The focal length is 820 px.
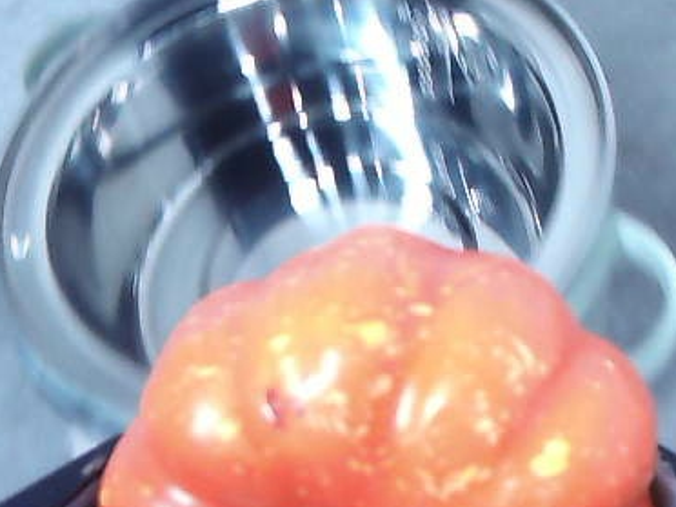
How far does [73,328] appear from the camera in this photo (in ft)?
1.00

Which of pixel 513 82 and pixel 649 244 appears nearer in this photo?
pixel 649 244

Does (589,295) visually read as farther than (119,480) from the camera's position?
Yes

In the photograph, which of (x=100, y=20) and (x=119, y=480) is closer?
(x=119, y=480)

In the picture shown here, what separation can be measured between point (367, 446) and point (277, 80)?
13.49 inches

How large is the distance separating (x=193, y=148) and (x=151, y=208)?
0.04 meters

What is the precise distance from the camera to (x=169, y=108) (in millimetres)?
401

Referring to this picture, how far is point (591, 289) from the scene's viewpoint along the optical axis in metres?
0.28

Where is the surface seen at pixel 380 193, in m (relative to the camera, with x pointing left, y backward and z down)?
(-0.023, -0.437, -0.032)

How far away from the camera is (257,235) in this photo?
0.43 metres

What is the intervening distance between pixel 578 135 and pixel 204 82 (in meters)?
0.19

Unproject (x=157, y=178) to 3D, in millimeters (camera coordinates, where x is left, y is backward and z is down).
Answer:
(89, -413, -37)

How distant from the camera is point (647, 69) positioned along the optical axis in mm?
483

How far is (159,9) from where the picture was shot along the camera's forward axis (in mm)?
382

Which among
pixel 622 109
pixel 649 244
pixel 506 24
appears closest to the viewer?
pixel 649 244

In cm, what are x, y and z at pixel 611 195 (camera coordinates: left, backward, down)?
(-9.6, -28.5, -2.1)

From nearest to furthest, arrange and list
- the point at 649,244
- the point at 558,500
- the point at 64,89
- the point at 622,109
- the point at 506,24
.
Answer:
the point at 558,500 → the point at 649,244 → the point at 506,24 → the point at 64,89 → the point at 622,109

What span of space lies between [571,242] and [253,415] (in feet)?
0.66

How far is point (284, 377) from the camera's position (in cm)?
9.1

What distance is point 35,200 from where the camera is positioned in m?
0.34

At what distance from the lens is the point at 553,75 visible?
320mm

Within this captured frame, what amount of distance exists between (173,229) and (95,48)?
9.4cm

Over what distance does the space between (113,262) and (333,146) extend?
0.416 feet
